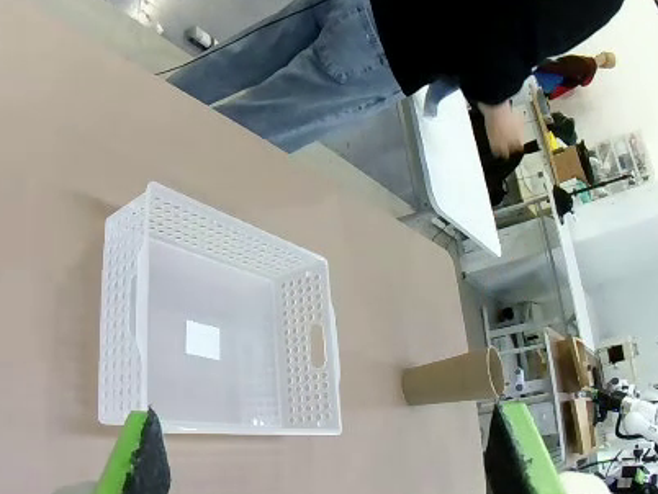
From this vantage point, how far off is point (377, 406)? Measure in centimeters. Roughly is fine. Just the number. 87
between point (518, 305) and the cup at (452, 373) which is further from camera point (518, 305)
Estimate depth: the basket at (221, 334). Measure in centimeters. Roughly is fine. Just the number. 63
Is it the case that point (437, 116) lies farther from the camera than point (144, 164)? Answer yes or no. Yes.
